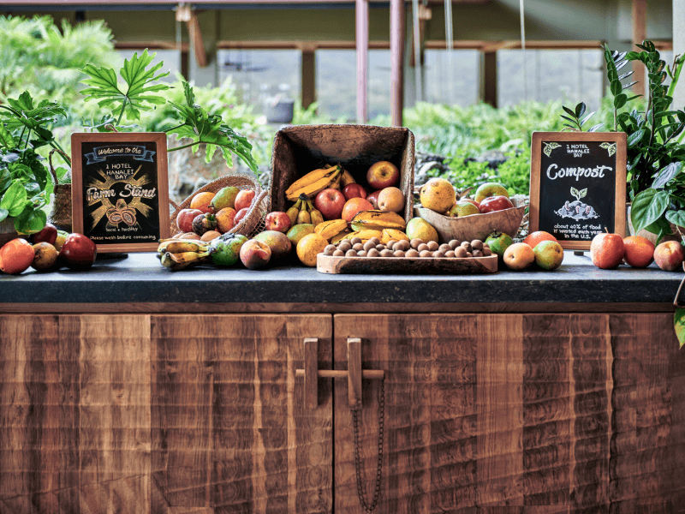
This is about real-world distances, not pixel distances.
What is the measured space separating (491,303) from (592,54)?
34.0 ft

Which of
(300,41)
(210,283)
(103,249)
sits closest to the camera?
(210,283)

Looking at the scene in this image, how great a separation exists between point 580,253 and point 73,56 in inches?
337

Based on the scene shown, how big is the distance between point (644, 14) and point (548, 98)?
1.83 metres

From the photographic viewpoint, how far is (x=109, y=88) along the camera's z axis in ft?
5.15

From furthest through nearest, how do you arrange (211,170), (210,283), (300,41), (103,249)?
(300,41) > (211,170) > (103,249) > (210,283)

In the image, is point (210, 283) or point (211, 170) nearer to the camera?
point (210, 283)

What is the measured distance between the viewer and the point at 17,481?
3.81ft

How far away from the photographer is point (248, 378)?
1.14 meters

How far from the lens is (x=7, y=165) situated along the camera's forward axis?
1264mm

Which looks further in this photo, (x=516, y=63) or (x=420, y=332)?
(x=516, y=63)

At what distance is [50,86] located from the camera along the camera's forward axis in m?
7.60

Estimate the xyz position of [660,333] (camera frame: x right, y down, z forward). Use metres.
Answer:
(0.68, 0.16, 1.14)

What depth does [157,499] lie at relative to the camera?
3.79 feet

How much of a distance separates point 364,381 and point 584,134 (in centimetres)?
88

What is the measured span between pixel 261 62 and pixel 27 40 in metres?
3.81

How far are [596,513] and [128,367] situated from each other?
105 centimetres

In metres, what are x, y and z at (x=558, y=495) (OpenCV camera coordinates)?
(0.46, 0.51, 1.14)

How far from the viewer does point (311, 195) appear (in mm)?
1533

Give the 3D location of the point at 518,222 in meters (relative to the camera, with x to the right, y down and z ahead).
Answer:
(0.45, -0.09, 1.38)

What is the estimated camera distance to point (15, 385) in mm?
1147

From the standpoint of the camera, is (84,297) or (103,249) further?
(103,249)

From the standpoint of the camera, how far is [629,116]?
4.81ft
